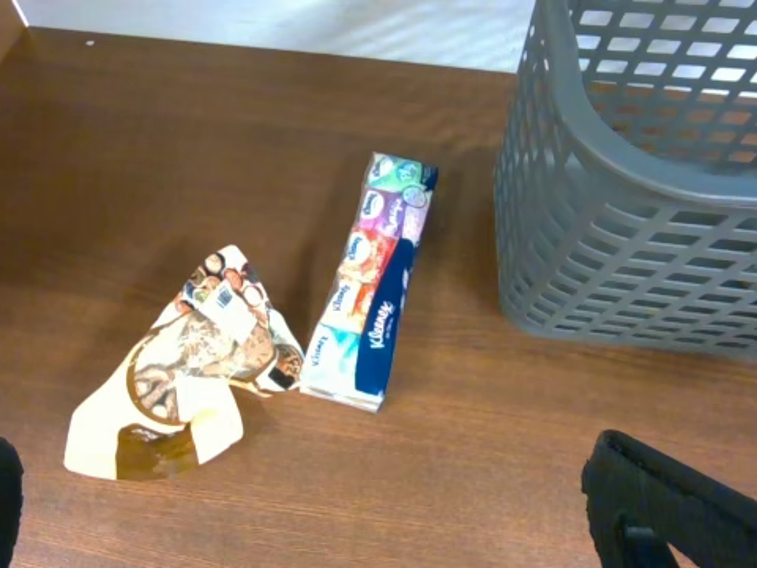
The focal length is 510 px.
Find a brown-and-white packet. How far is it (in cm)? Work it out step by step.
Position in the image: (155, 423)
Endpoints: (116, 479), (268, 301)
Size in the image = √((268 - 116)² + (479 - 301)²) = 234 px
Actual size ≈ 19.1 cm
Distance from the camera = focal length · actual size / size in the image = 510 · 19.1 / 234 = 41.6 cm
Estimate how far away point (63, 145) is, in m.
0.631
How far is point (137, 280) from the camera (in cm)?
54.0
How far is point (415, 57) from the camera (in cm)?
69.9
